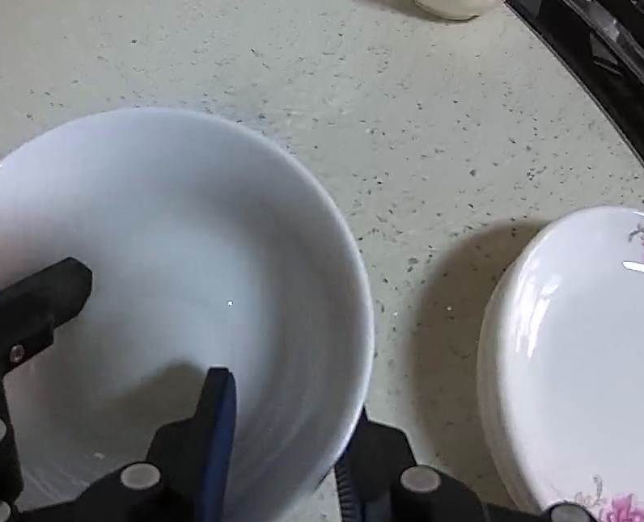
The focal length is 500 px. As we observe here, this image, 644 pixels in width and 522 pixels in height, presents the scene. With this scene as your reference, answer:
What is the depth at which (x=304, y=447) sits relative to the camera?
0.308 feet

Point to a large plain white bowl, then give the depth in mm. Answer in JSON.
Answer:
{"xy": [160, 257], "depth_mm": 136}

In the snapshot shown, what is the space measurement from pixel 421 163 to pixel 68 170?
0.17 metres

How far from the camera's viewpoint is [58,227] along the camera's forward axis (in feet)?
0.41

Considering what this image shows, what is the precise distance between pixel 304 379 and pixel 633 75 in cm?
34.7

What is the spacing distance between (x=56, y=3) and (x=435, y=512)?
419 millimetres

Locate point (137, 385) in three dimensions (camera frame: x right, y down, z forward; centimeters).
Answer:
(-5.4, 3.7, 13.5)

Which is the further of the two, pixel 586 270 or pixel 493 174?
pixel 493 174

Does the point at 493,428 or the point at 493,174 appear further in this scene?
the point at 493,174

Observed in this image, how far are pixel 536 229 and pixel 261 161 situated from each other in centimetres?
16.8

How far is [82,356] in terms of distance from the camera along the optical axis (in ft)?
0.44

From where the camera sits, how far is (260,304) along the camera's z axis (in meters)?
0.13

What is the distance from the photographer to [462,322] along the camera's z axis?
204 millimetres

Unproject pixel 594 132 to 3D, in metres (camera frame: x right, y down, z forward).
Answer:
(0.172, -0.079, 0.271)

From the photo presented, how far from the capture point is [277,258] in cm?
12.1

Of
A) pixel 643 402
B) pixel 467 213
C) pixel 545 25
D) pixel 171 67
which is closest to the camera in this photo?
pixel 643 402

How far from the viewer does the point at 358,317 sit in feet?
0.32

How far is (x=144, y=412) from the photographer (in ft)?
0.44
